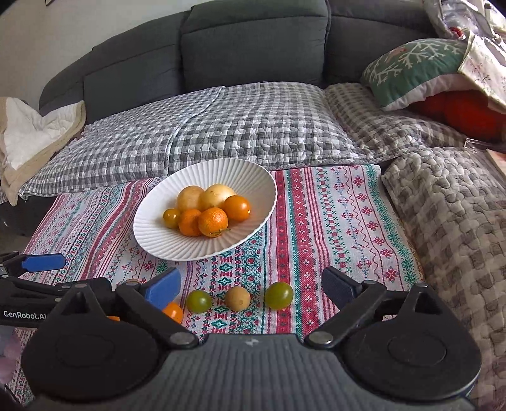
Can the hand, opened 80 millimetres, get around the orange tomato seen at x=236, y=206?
Yes
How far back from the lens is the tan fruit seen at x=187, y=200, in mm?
~325 millimetres
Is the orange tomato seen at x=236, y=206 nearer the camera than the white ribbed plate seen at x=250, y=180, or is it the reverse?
The orange tomato
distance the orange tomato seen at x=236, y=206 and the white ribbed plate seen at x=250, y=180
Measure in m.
~0.080 metres
